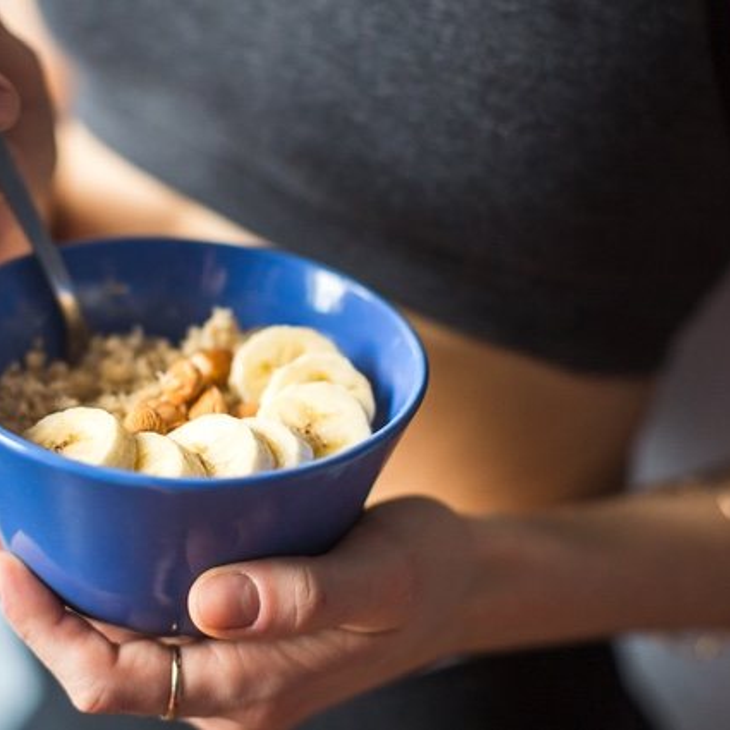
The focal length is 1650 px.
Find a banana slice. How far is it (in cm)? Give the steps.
Pixel: (320, 416)
Edge pixels: (265, 401), (370, 431)
Apparent span = sqrt((370 - 265)^2 + (431 - 401)^2) = 109 px
True span ≈ 3.1 cm
Depth = focal length * true span / apparent span = 1650 * 3.1 / 109 = 46.9 cm
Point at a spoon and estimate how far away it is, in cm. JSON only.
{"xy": [35, 237], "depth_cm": 50.0}
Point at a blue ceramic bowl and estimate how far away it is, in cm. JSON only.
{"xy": [143, 514], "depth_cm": 42.0}
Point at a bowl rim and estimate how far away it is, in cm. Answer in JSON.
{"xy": [153, 480], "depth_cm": 40.9}
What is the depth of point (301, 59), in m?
0.579
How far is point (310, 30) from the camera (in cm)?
57.2
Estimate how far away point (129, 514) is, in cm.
42.2
